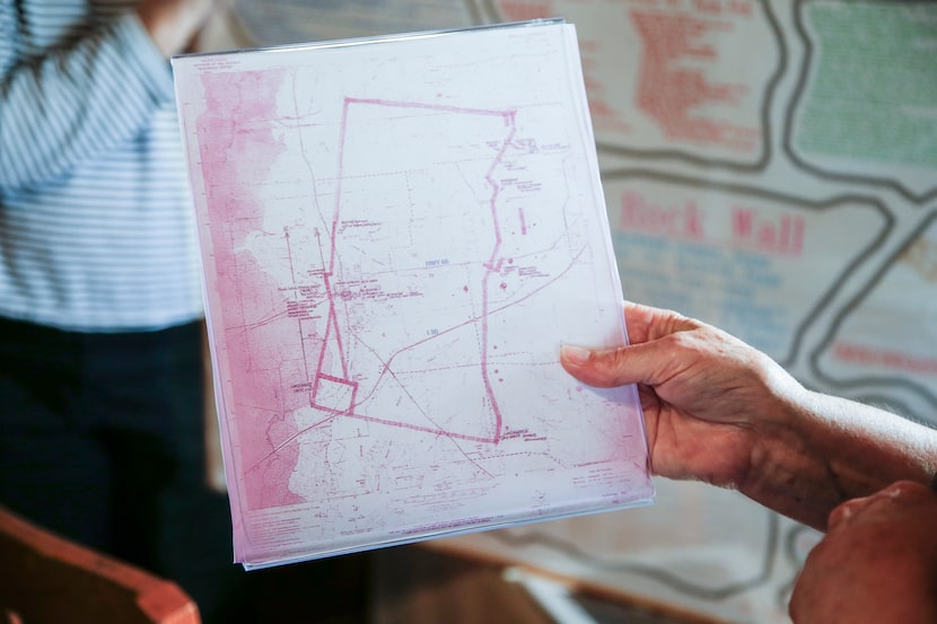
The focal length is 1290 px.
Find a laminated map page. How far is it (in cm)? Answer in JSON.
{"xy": [408, 287], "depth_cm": 70.3}
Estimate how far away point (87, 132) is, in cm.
87.6
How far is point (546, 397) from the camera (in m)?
0.714
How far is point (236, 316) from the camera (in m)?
0.688
